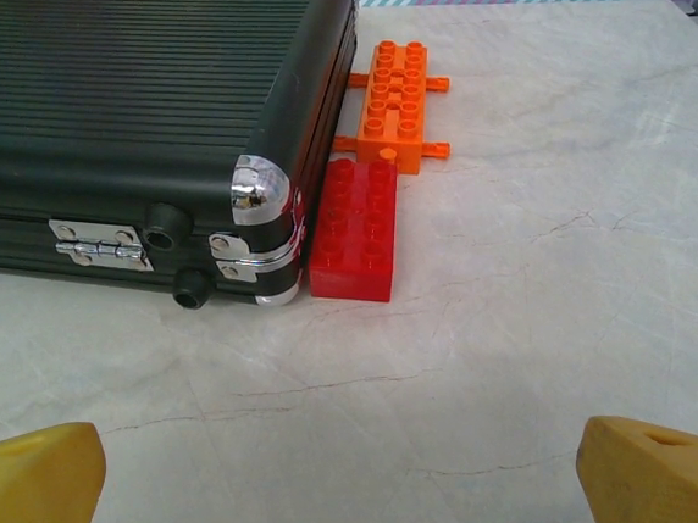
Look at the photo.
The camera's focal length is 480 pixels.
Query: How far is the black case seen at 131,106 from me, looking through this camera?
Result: It's roughly 167 millimeters from the lens.
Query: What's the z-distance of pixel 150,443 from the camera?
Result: 154 millimeters or so.
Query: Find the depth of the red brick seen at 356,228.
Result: Looks like 192 millimeters.
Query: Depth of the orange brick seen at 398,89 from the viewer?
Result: Approximately 258 millimeters.
